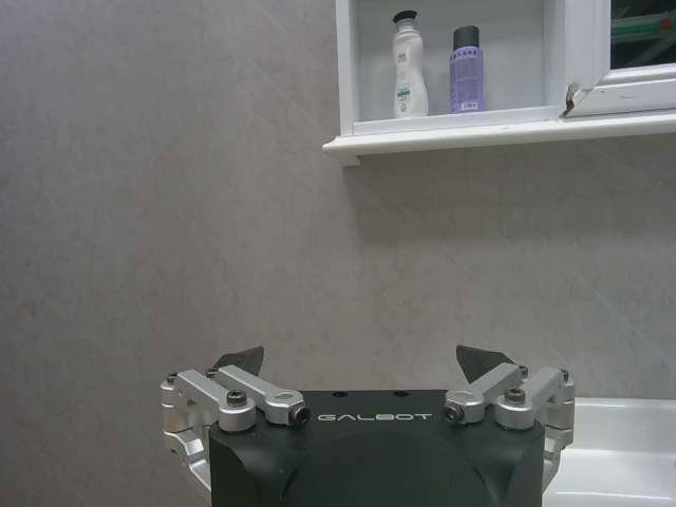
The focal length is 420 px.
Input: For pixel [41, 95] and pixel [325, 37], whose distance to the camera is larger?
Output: Pixel [41, 95].
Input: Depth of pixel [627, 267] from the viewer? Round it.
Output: About 59 cm.
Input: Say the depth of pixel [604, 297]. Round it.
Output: About 60 cm.
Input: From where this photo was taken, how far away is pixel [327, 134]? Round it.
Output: About 67 cm.
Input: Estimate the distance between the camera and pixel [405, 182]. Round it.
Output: About 65 cm.
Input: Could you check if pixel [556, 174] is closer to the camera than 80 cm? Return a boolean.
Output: True
